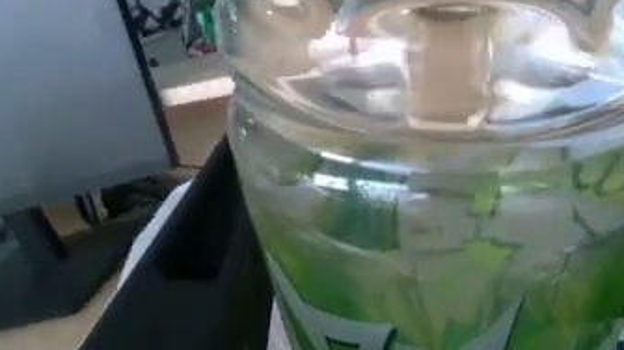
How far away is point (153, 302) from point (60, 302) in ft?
2.24

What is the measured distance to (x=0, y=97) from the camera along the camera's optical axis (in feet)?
2.35

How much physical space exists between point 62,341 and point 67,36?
0.31 m

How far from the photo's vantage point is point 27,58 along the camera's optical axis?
2.273 ft

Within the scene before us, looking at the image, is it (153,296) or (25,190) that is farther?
(25,190)

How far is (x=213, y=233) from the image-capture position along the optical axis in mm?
98

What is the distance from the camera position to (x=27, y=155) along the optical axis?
727mm

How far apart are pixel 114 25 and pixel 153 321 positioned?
614 mm

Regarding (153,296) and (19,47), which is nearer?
(153,296)

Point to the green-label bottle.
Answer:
(457, 194)

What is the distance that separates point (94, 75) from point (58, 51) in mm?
48

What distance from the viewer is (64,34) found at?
0.67 m

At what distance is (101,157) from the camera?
69.4 cm

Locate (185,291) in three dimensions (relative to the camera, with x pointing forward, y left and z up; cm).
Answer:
(8.7, 1.6, -1.5)

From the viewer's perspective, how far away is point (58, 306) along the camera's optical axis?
0.71 metres

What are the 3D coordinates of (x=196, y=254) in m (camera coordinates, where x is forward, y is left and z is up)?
(0.095, 0.016, -0.011)

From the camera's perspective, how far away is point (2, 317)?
2.455 feet
